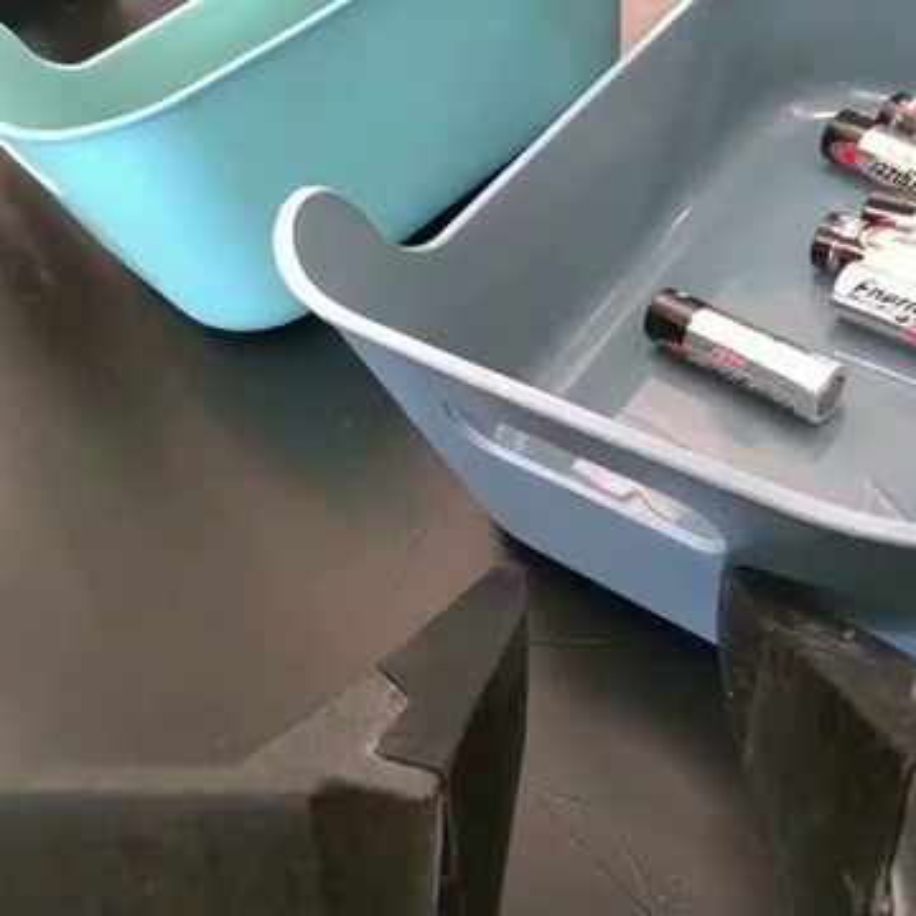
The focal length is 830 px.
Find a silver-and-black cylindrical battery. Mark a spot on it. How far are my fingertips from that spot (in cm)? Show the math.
Where the fingertips would meet: at (612, 603), depth ≈ 10.9 cm
Silver-and-black cylindrical battery: at (792, 377), depth ≈ 17.7 cm
Forward = object depth - fingertip depth = 17.7 - 10.9 = 6.8 cm
Right of the fingertips ≈ 4.5 cm
Down from the fingertips ≈ -3.7 cm
Total distance = √(forward² + right² + down²) = √(6.8² + 4.5² + (-3.7)²) = 9.0 cm
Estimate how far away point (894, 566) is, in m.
0.09
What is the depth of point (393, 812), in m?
0.05
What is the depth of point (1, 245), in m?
0.32
